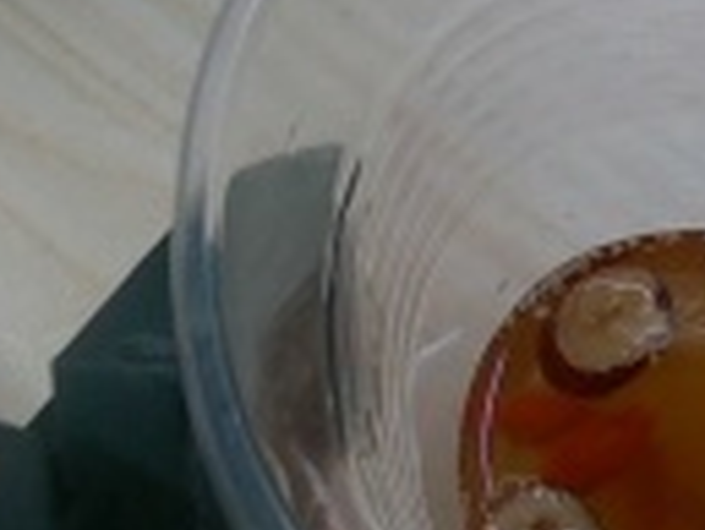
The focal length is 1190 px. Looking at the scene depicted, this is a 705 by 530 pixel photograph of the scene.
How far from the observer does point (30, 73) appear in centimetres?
19.7

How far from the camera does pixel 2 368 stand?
0.177 metres

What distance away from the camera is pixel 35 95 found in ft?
0.640

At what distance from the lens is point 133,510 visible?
0.252 feet

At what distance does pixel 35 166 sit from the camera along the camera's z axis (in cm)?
19.0

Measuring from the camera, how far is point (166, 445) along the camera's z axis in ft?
0.252

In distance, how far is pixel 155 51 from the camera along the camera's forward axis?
19.4 centimetres

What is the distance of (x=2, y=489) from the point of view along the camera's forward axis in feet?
0.229
